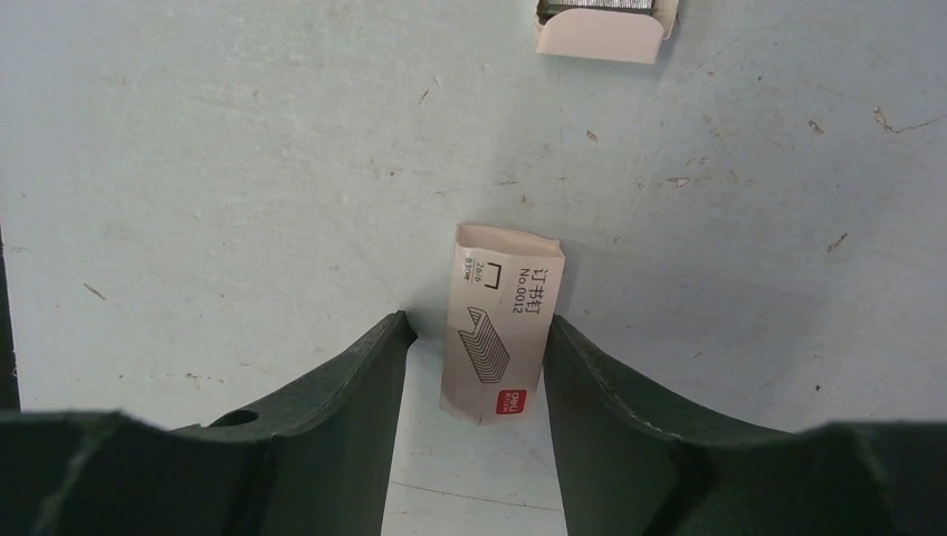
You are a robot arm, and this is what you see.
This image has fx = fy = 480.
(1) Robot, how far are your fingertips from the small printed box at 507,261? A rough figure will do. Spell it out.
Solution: Three centimetres
